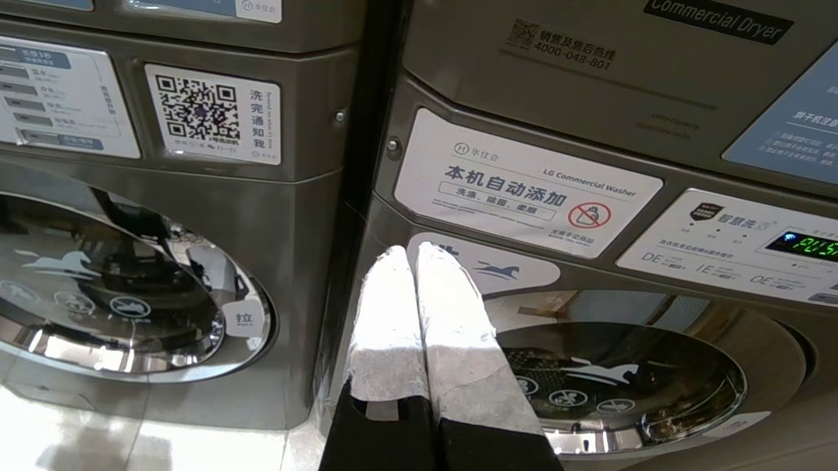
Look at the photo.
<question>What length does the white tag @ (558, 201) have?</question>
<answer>0.189 metres</answer>
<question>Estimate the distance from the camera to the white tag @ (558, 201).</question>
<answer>0.405 metres</answer>
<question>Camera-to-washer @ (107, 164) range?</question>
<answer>0.446 metres</answer>
